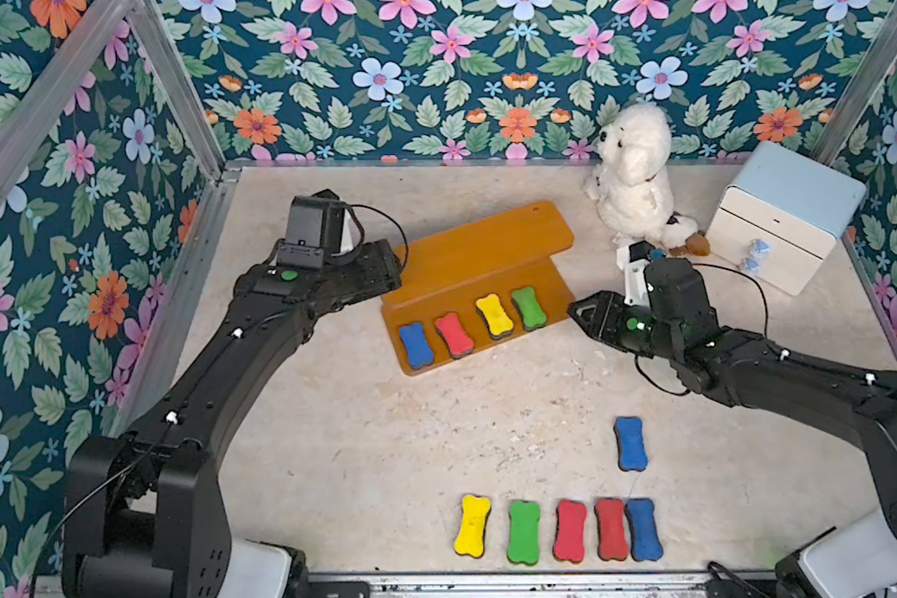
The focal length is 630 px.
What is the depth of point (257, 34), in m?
1.051
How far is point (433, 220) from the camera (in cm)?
114.0
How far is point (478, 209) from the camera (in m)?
1.150
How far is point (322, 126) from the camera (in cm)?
120.7
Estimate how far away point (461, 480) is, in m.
0.857
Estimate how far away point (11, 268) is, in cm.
76.5
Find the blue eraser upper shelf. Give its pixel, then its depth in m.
(646, 543), 0.788 m
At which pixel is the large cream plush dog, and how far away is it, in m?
(632, 180), 0.990 m
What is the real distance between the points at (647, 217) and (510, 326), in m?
0.302
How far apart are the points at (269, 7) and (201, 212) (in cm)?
43.5
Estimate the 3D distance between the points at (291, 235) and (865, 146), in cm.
101.2
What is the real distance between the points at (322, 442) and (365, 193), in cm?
47.4
